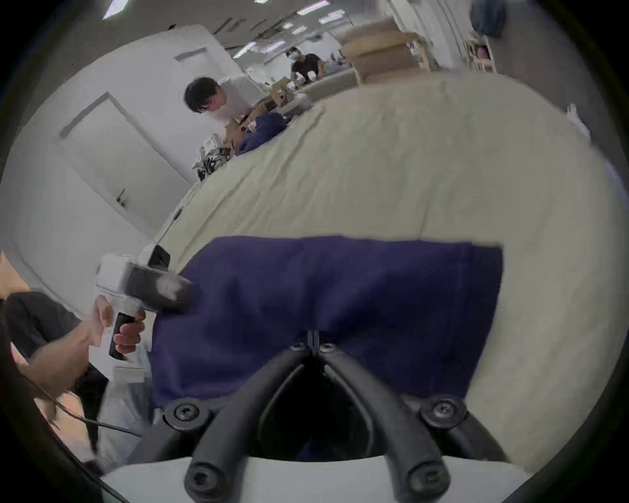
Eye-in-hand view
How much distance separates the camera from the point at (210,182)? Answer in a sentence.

Its depth is about 716 millimetres.

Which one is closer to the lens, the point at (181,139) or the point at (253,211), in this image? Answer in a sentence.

That would be the point at (253,211).

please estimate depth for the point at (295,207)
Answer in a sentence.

It's about 252 millimetres away.

